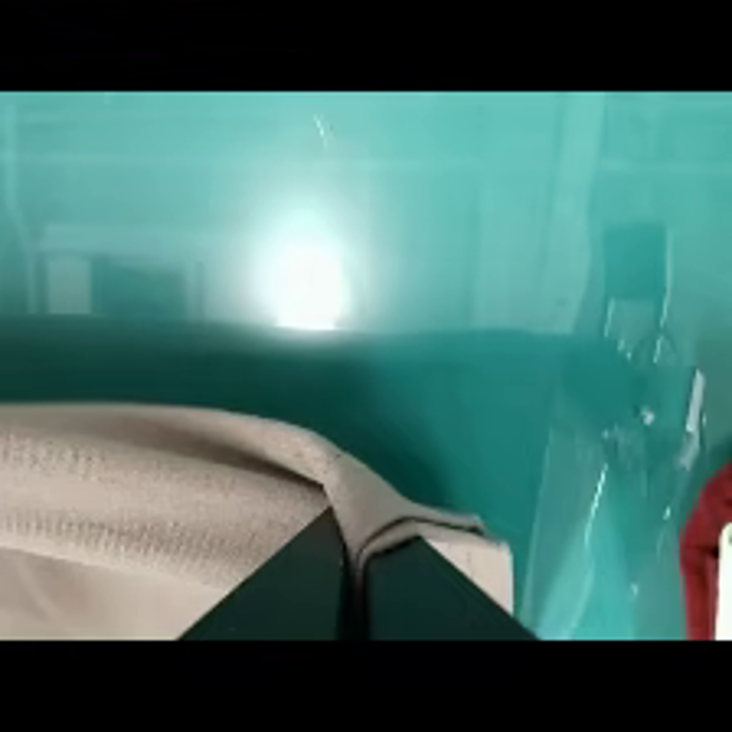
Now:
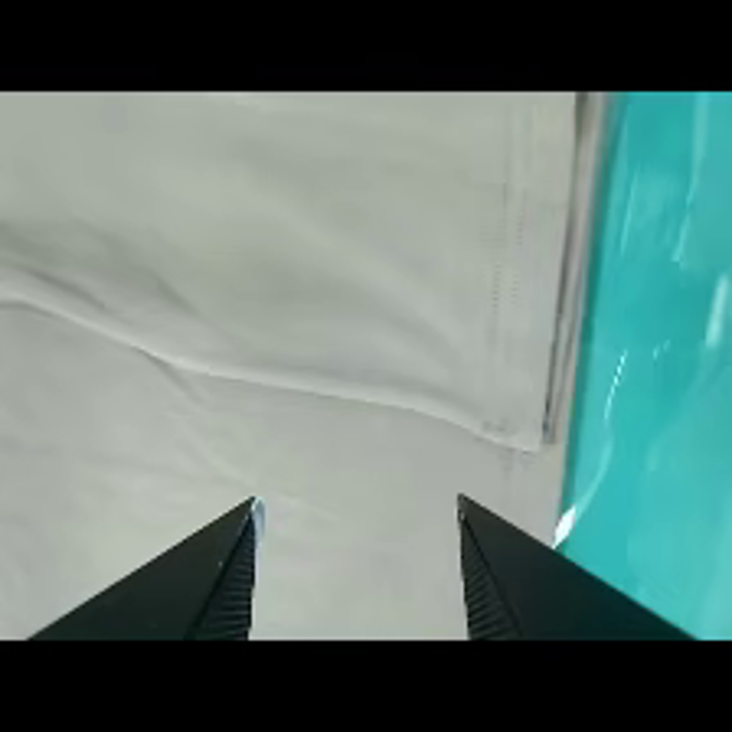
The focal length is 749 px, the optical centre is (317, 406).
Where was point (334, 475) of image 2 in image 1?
out of view
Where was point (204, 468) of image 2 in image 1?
out of view
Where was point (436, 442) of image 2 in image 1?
out of view
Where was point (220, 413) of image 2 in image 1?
out of view
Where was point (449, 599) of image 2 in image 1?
out of view
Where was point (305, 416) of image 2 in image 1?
out of view
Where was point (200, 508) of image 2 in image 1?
out of view
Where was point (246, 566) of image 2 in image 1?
on the gripper
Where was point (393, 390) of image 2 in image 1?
out of view
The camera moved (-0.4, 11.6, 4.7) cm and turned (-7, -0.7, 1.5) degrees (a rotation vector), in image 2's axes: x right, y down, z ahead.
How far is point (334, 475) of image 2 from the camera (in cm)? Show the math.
In image 1: out of view, so can't triangulate
Estimated depth ≈ 32.3 cm
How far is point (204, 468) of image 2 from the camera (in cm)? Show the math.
In image 1: out of view, so can't triangulate
Estimated depth ≈ 34.2 cm
